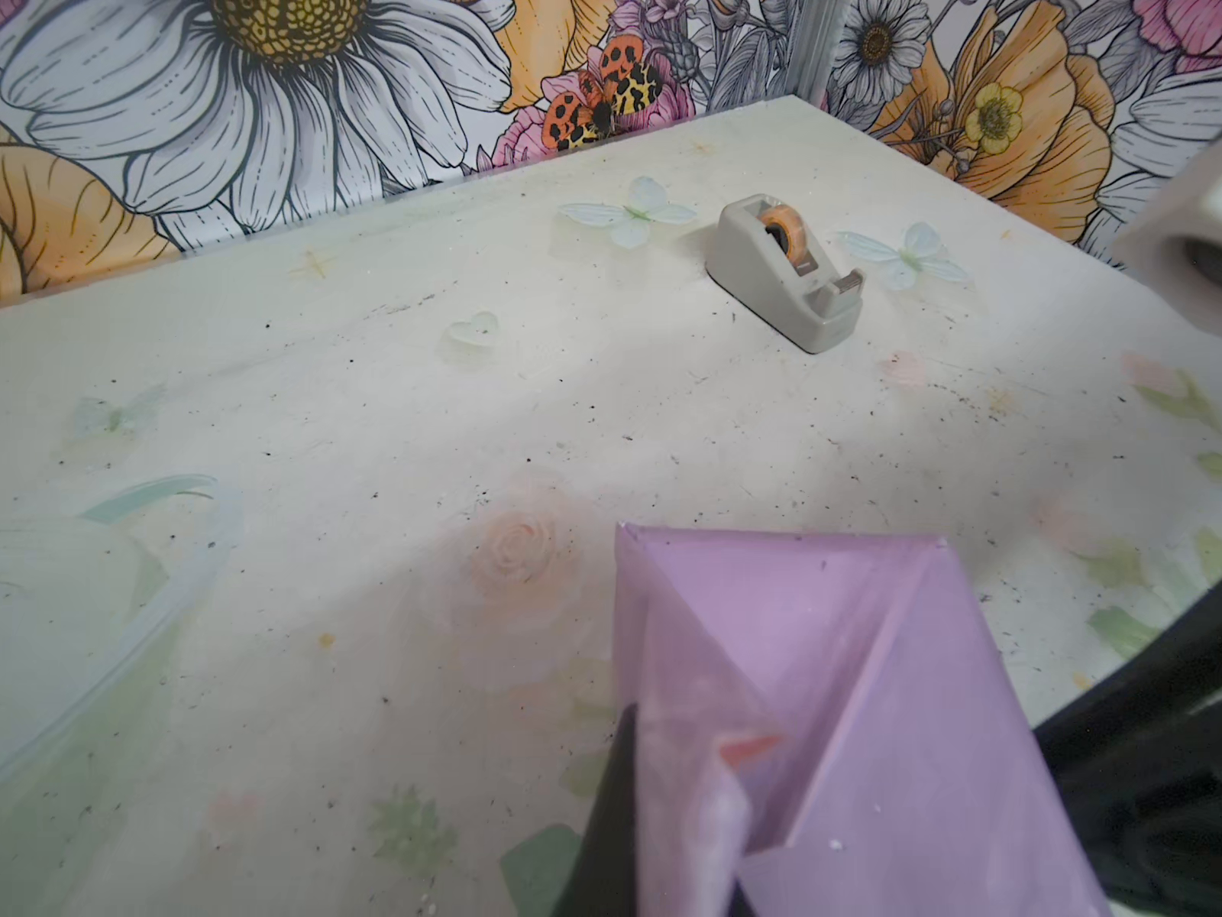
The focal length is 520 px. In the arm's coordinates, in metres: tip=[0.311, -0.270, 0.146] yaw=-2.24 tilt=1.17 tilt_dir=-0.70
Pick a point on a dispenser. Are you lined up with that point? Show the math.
Dispenser: at (791, 273)
Where the gripper would land if lowered straight down: (622, 827)
Gap right in the picture ≈ 0.106 m
Gap up in the picture ≈ 0.293 m
Picture right, in the arm's axes = (cos(yaw), sin(yaw)) = (cos(-2.24), sin(-2.24)) = (-0.620, -0.784)
Picture up, in the arm's axes = (-sin(yaw), cos(yaw)) = (0.784, -0.620)
Move = gap right * picture right + gap up * picture up = 0.106 * (-0.620, -0.784) + 0.293 * (0.784, -0.620) = (0.164, -0.265) m
Target = tip + move = (0.311, -0.270) + (0.164, -0.265) = (0.475, -0.535) m
Distance to move = sqrt(0.164^2 + (-0.265)^2) = 0.312 m
Lined up (within 0.02 m)? 0.312 >= 0.02, so no
